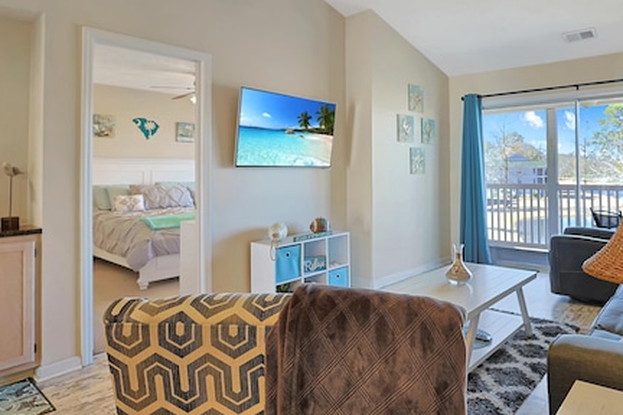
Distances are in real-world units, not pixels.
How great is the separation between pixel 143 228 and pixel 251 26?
241cm

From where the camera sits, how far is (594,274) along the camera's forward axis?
889 millimetres

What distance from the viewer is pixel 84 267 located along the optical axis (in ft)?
9.24

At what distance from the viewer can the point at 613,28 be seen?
3504 mm

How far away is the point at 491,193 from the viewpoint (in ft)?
17.2

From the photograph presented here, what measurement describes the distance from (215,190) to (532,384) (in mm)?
2579

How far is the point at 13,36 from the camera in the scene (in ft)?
9.16

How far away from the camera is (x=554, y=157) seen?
4.57m

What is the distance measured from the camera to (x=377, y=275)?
13.8 ft

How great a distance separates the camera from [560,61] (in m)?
4.24

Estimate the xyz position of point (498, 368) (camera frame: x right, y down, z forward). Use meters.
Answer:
(1.14, 0.97, 2.42)

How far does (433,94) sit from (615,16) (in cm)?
204

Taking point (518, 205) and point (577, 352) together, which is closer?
point (577, 352)

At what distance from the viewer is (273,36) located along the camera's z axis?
12.2 feet

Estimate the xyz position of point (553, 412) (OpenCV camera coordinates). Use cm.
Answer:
(90, 75, 146)

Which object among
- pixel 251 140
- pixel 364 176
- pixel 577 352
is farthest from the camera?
pixel 364 176

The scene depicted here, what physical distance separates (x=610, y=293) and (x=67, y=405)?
12.8 ft

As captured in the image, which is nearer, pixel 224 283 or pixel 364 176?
pixel 224 283

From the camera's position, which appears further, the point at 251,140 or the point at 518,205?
the point at 518,205

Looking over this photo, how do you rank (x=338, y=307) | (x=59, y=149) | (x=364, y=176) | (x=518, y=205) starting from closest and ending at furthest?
(x=338, y=307) → (x=59, y=149) → (x=364, y=176) → (x=518, y=205)

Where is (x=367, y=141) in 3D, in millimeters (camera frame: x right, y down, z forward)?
(587, -681, 4115)

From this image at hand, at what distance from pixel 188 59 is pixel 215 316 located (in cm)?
271

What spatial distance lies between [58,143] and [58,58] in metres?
0.52
